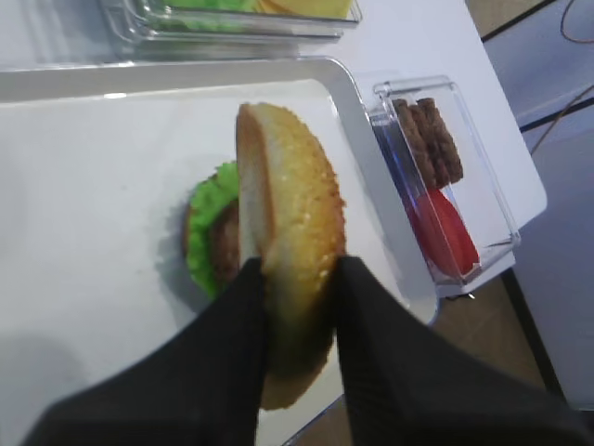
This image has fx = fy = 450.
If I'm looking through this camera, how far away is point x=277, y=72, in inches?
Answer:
14.9 inches
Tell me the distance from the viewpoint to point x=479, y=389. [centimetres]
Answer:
6.0 centimetres
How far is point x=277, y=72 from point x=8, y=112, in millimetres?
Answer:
199 millimetres
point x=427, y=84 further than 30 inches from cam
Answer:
No
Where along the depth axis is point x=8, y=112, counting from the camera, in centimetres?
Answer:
25.2 centimetres
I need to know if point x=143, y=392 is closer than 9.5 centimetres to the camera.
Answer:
Yes
